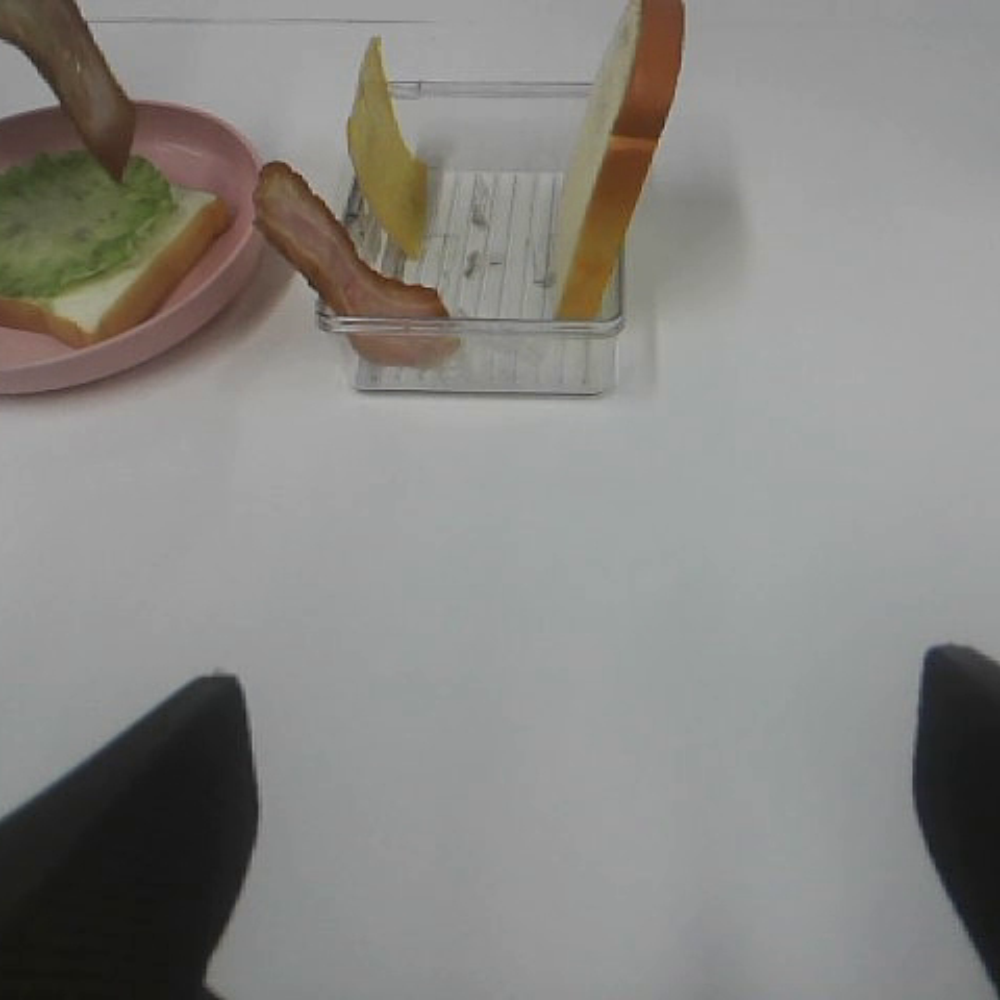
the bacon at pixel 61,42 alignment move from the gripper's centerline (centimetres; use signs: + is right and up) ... [-20, 8]
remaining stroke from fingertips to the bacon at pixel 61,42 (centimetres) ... 38
